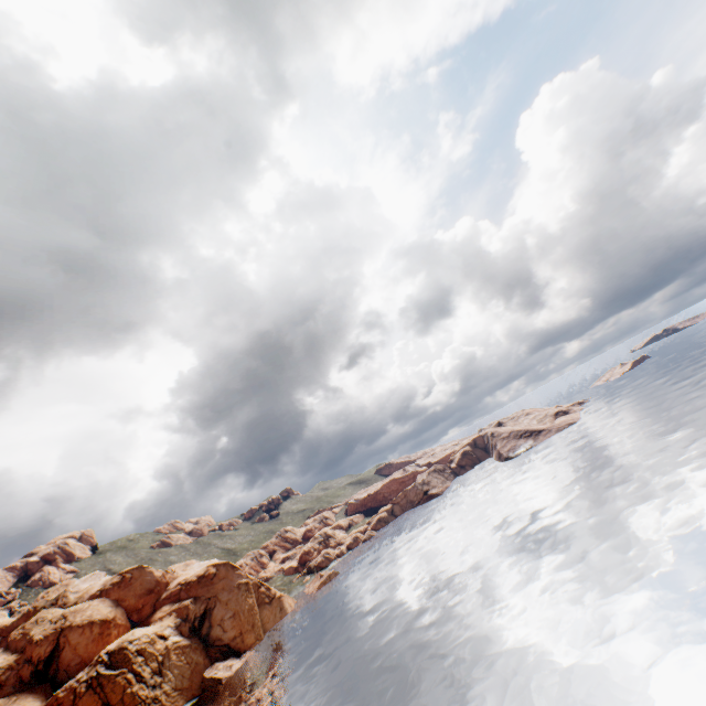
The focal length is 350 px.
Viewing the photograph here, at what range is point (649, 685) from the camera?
24.1m

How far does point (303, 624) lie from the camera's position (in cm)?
7431

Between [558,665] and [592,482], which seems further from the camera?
[592,482]

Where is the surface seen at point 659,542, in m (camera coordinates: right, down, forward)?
(32.68, 20.20, 37.69)

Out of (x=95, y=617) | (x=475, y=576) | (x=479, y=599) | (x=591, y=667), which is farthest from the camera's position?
(x=95, y=617)

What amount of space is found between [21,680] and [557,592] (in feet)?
332

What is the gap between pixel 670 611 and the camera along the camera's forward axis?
2873 cm

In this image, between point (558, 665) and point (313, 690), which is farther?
point (313, 690)

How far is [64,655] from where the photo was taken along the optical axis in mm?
72500

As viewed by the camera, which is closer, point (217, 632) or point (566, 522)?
point (566, 522)

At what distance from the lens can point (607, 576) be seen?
3697 centimetres

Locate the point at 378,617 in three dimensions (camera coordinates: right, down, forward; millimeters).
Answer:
(4248, 43292, 57844)

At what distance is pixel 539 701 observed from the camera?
27.5m

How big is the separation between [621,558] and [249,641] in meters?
78.6

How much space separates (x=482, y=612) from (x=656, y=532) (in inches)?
861

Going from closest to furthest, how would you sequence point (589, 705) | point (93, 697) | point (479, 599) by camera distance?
1. point (589, 705)
2. point (479, 599)
3. point (93, 697)

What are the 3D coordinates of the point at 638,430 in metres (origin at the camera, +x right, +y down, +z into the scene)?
(61.90, 16.88, 76.62)

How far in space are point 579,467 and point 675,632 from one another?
175ft

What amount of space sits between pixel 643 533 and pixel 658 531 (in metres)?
1.50

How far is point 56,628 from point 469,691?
292 ft

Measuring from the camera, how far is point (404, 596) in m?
60.3

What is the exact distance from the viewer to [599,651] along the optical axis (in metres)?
28.8

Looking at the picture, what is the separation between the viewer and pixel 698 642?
2503 centimetres
